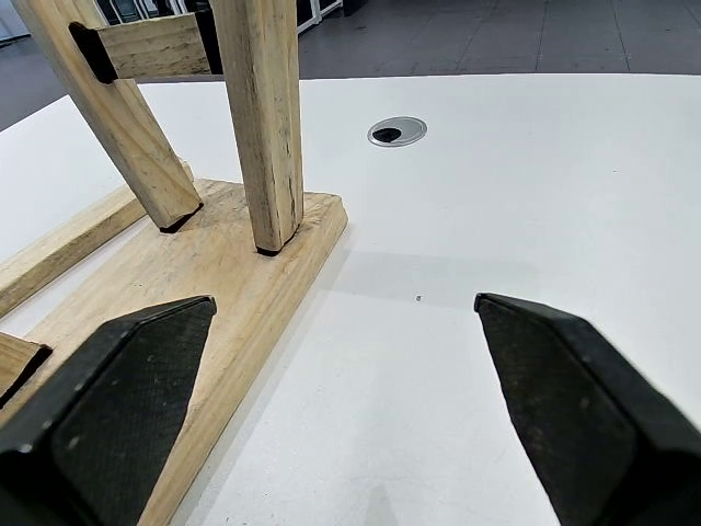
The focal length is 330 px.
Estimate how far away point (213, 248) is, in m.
0.227
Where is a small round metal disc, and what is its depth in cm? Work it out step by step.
Location: (395, 132)
Opposite edges: (368, 131), (425, 131)
Span in the image = 425 - 368 = 57 px
Actual span ≈ 5.7 cm
Distance = focal length · actual span / span in the image = 330 · 5.7 / 57 = 33.0 cm
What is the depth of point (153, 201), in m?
0.232
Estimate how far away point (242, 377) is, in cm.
17.8
